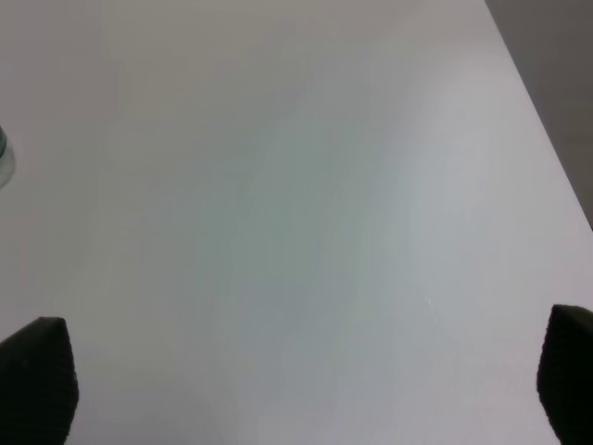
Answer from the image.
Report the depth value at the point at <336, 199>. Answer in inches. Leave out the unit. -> 17.6
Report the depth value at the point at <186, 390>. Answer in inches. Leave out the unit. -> 13.5
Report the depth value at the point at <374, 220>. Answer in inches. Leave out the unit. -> 17.2
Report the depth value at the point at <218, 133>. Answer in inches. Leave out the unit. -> 18.8
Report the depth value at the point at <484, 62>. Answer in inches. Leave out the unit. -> 22.6
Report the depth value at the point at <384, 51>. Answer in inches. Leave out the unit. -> 22.5
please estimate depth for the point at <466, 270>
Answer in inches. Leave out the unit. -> 16.4
